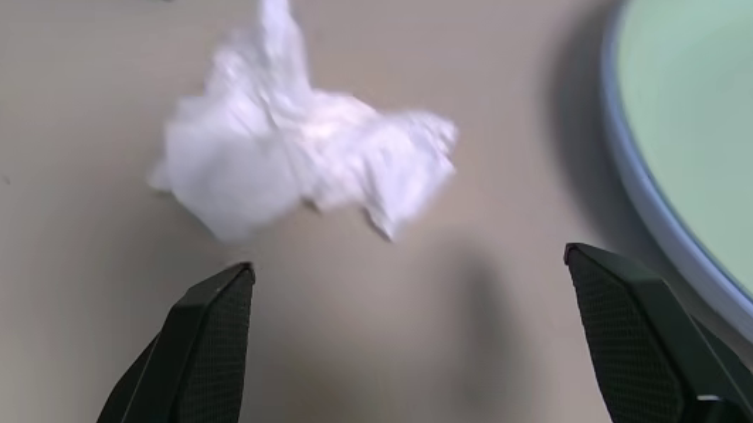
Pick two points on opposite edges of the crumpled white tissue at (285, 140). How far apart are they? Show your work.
Real size ≈ 7.0 cm
Endpoints: (208, 80), (399, 229)
Size in pixels = √((399 - 208)² + (229 - 80)²) = 242 px
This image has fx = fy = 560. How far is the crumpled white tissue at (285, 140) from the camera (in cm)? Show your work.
Depth = focal length · real size / size in pixels = 560 · 7.0 / 242 = 16.2 cm
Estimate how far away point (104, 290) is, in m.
0.15
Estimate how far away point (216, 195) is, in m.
0.16
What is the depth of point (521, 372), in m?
0.15
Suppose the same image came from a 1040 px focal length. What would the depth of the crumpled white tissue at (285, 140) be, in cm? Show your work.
Depth = focal length · real size / size in pixels = 1040 · 7.0 / 242 = 30.1 cm
